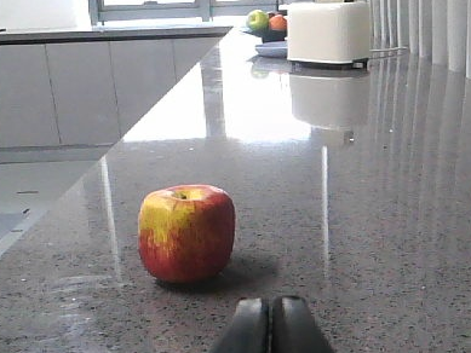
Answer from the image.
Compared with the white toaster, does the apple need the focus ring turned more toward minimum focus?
Yes
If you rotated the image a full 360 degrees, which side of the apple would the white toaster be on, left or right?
Right
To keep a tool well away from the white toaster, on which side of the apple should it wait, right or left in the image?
Left
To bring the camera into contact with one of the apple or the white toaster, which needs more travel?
The white toaster
